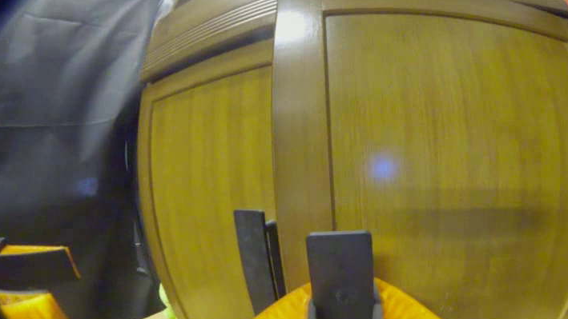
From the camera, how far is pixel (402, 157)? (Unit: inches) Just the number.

5.0

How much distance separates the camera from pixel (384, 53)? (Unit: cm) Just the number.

13.5

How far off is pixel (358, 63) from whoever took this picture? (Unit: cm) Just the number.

13.9

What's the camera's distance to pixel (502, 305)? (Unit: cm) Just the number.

9.9

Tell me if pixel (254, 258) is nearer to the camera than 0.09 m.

No

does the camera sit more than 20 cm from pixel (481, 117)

No

